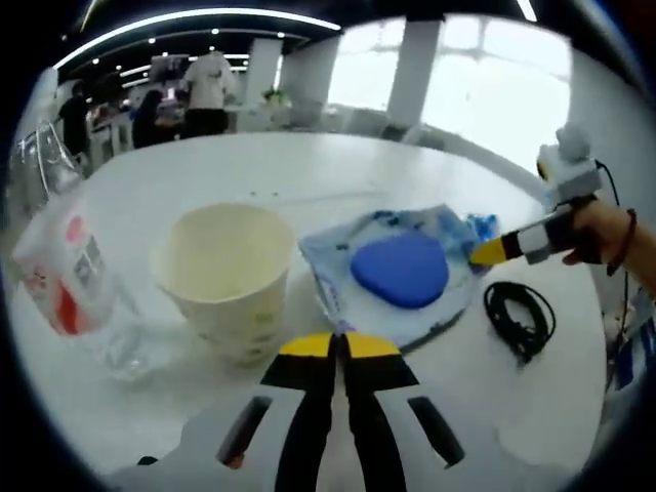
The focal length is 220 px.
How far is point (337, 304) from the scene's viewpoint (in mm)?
142

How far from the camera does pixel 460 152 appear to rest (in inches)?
79.49

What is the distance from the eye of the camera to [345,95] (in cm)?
332.7

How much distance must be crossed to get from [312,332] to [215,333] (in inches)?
2.93

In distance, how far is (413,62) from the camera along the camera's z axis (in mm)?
2043

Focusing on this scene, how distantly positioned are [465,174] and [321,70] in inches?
177.46

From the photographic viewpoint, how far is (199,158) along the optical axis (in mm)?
418

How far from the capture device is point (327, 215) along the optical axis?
0.280m

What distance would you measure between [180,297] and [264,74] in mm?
5749

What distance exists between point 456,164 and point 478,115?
1.468 metres

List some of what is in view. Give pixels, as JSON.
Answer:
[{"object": "clear pouch", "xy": [336, 264]}]

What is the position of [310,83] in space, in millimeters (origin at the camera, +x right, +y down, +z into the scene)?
(-611, -3618, 4034)

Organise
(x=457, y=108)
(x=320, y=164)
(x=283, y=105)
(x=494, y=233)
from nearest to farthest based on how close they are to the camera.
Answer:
(x=494, y=233), (x=320, y=164), (x=457, y=108), (x=283, y=105)

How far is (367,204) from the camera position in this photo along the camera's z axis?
0.329m

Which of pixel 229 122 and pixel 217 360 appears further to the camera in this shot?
pixel 229 122

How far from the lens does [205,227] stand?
0.102m

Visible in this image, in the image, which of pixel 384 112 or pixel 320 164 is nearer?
pixel 320 164

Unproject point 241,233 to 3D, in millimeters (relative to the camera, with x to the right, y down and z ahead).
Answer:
(-53, -4, 112)
